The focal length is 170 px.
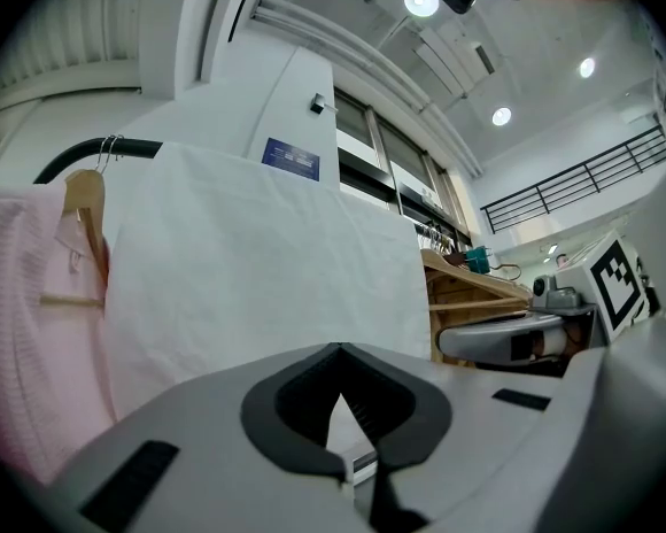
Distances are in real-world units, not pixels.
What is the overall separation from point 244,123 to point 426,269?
1.07 meters

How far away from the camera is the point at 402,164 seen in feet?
8.10

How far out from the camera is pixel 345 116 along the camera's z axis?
6.466 ft

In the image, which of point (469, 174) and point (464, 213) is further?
point (469, 174)

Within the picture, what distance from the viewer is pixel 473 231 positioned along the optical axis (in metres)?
3.10

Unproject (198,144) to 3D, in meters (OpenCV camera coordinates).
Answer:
(-0.599, -0.531, 0.550)

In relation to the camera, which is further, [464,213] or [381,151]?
[464,213]

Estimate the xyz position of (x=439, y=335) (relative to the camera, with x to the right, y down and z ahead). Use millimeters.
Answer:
(90, 60, 128)

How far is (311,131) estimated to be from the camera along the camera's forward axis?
3.007 feet

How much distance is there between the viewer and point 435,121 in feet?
8.31

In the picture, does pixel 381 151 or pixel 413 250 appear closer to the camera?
pixel 413 250

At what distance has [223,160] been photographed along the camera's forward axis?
7.53 inches

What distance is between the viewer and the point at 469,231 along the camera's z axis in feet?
10.41

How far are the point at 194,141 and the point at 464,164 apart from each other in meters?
5.58

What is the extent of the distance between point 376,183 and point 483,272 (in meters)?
1.55

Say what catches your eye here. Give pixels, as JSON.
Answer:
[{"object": "cloth", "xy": [256, 277]}]

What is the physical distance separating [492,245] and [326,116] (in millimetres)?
4670

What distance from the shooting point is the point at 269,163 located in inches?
27.84
